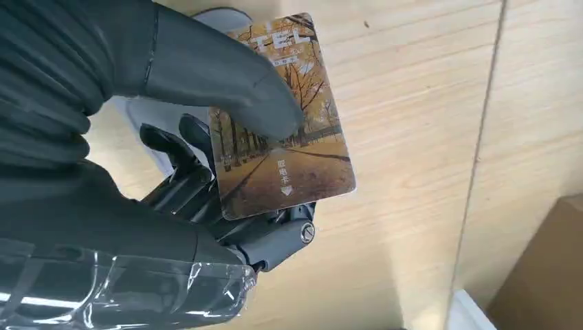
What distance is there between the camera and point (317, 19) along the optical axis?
0.592 feet

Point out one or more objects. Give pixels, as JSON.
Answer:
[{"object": "pale grey sensor", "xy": [133, 113]}, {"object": "card", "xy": [289, 147]}]

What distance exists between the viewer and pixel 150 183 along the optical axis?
0.24m

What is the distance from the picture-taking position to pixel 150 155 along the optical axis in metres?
0.22
